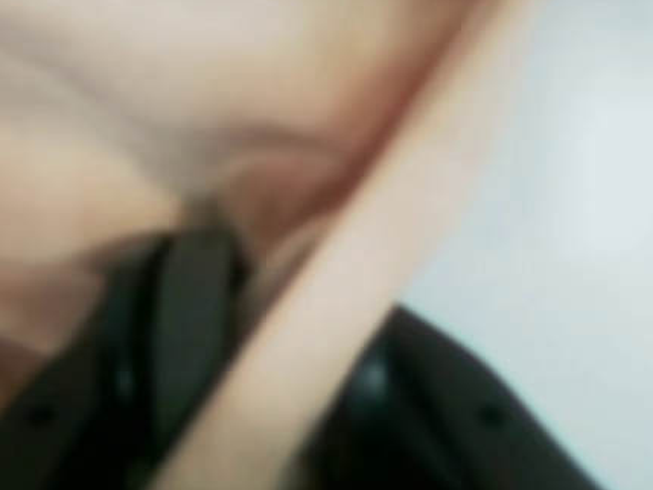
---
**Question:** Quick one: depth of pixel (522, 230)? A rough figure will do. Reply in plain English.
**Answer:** In camera coordinates, pixel (522, 230) has a depth of 13 centimetres.

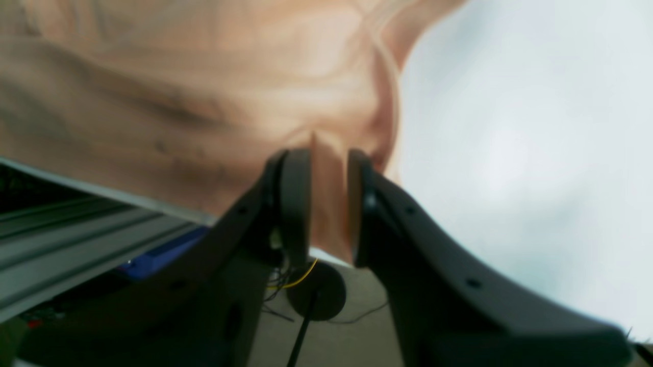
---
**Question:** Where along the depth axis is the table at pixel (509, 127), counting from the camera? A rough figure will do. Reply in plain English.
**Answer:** The table at pixel (509, 127) is at a depth of 15 centimetres.

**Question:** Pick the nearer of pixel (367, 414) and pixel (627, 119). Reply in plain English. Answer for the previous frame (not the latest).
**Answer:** Between pixel (367, 414) and pixel (627, 119), the one that comes first in depth is pixel (367, 414).

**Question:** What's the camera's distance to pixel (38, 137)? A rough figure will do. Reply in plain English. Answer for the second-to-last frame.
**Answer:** Pixel (38, 137) sits 13 centimetres from the camera.

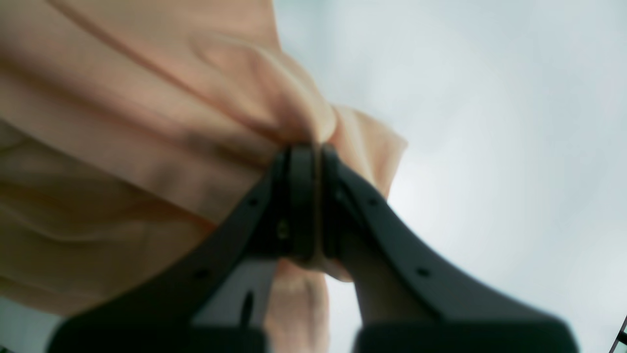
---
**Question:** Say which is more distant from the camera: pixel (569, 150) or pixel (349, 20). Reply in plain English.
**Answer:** Of pixel (569, 150) and pixel (349, 20), the one with the larger depth is pixel (569, 150).

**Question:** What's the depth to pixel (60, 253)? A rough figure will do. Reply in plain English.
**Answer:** The camera sees pixel (60, 253) at a depth of 13 centimetres.

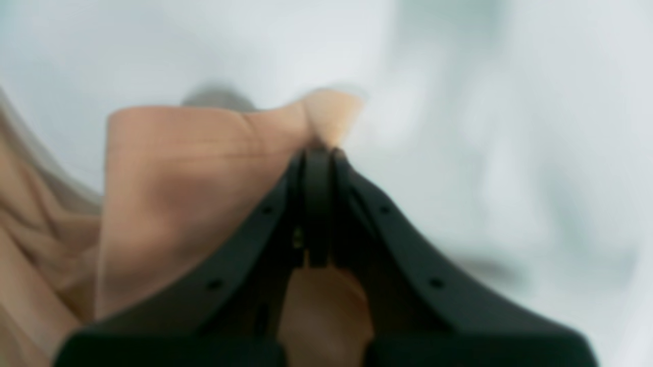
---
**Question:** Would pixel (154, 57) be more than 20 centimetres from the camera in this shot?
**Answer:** no

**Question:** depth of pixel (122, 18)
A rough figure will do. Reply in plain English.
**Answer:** Pixel (122, 18) lies at roughly 14 centimetres from the camera.

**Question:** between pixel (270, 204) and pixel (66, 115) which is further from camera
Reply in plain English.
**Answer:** Out of pixel (270, 204) and pixel (66, 115), the one further from the camera is pixel (66, 115).

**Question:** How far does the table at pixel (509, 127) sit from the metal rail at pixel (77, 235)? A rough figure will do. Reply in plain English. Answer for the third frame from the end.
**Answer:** The metal rail at pixel (77, 235) and the table at pixel (509, 127) are 36 centimetres apart.

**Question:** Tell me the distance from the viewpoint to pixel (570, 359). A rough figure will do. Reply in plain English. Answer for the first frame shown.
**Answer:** From the lens, pixel (570, 359) is about 13 centimetres away.

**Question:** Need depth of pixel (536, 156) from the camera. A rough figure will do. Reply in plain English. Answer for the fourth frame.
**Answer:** From where the picture was taken, pixel (536, 156) is about 12 centimetres away.

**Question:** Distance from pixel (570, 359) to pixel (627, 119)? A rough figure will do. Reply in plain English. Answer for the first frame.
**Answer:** Taking depth into account, pixel (627, 119) and pixel (570, 359) are 4 centimetres apart.

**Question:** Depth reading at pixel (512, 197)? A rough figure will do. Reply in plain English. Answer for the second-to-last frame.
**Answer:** The photo places pixel (512, 197) at a depth of 22 centimetres.

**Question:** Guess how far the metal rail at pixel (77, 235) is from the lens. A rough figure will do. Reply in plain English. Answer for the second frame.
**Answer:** The range from the camera to the metal rail at pixel (77, 235) is 26 centimetres.

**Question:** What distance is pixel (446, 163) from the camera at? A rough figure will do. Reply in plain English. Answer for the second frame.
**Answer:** Judging by eye, pixel (446, 163) is 16 centimetres from the camera.

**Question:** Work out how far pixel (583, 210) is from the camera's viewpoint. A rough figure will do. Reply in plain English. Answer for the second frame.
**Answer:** The z-distance from the camera to pixel (583, 210) is 16 centimetres.

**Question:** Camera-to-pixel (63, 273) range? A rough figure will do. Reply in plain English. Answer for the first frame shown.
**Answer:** The estimated depth of pixel (63, 273) from the camera is 13 centimetres.

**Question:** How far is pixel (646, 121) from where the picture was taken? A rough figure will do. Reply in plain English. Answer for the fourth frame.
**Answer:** Pixel (646, 121) has a depth from the camera of 11 centimetres.

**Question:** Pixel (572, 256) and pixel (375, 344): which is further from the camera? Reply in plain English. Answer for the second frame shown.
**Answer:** Of pixel (572, 256) and pixel (375, 344), the one sitting further away is pixel (375, 344).

